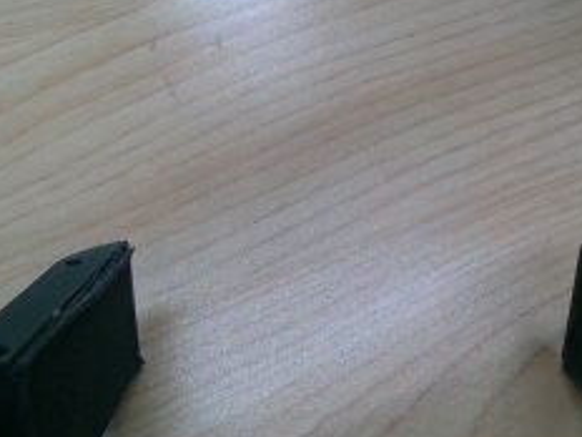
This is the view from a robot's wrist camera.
the spot at pixel (134,129) distance to camera - 12.8 cm
the spot at pixel (26,31) range from camera - 14.6 cm
the spot at pixel (84,322) depth estimate - 7.3 cm
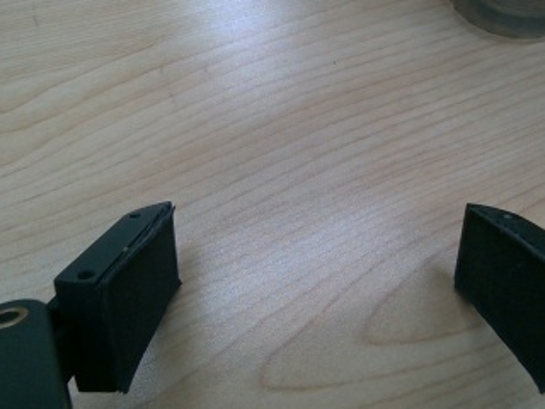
the spot at pixel (326,389) distance to camera - 8.8 cm
the spot at pixel (7,108) range from camera - 13.5 cm
the spot at pixel (48,126) depth estimate - 13.0 cm
